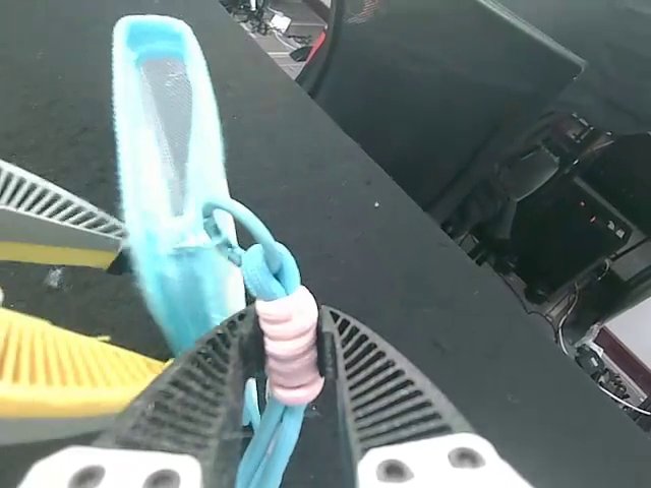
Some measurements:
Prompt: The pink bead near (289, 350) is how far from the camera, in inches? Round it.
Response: The pink bead near (289, 350) sits about 5 inches away.

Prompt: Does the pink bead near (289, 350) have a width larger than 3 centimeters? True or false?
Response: False.

